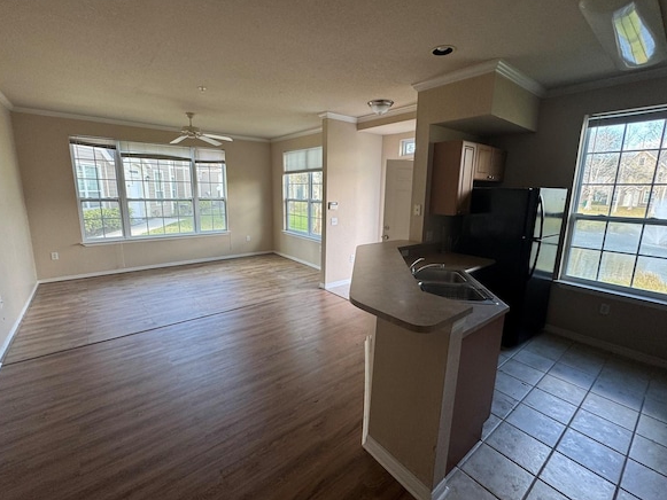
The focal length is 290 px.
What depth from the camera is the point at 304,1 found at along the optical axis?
1644mm

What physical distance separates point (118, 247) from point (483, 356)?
5939 mm

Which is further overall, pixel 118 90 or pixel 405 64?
pixel 118 90

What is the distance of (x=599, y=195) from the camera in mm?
2951

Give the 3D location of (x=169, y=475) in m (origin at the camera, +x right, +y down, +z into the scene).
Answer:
(-0.91, 1.25, 1.66)

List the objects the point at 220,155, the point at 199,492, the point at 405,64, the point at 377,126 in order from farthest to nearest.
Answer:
the point at 220,155 → the point at 377,126 → the point at 405,64 → the point at 199,492

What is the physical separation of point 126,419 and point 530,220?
3592 mm

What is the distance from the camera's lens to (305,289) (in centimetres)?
467

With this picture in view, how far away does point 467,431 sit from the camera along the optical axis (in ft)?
5.63

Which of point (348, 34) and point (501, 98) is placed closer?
point (348, 34)

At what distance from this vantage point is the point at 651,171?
8.70 feet

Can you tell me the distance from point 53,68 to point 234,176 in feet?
12.0

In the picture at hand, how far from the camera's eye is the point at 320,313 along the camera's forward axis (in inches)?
150

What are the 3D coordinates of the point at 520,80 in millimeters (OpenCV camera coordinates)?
(1750, -1587, 2698)

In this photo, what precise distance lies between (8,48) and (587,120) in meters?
5.14

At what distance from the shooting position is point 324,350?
295 cm

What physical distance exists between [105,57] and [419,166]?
300cm

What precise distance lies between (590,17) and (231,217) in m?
6.12

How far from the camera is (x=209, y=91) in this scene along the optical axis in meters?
3.27

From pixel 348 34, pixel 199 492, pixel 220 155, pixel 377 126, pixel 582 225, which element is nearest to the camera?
pixel 199 492

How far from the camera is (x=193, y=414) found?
2099 millimetres

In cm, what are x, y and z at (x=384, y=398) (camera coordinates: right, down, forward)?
(29, 84, 167)
